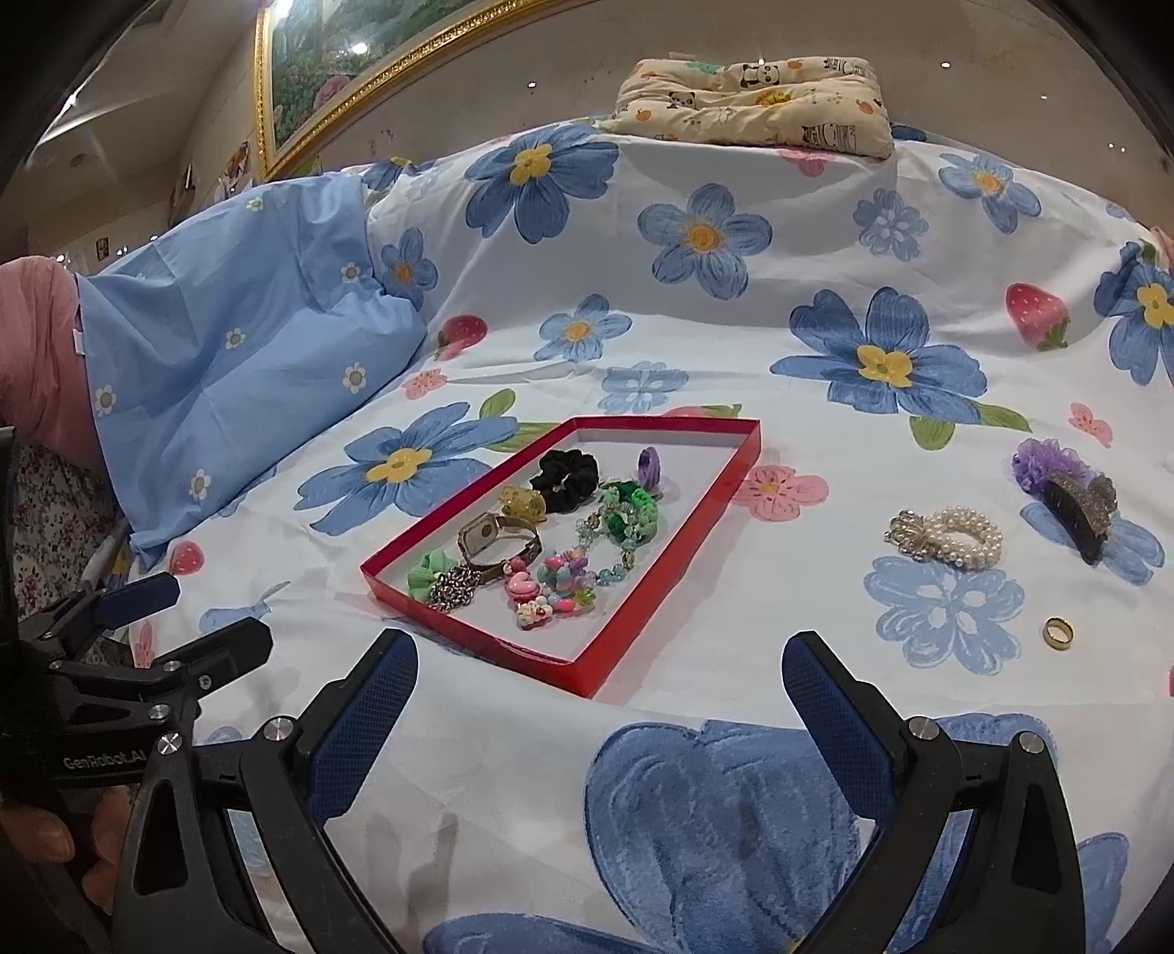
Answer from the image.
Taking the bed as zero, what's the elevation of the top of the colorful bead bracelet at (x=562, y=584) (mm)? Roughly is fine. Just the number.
24
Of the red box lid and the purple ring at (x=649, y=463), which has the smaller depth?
red box lid
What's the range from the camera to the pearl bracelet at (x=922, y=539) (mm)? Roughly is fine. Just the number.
244
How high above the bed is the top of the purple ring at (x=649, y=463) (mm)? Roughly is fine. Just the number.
18
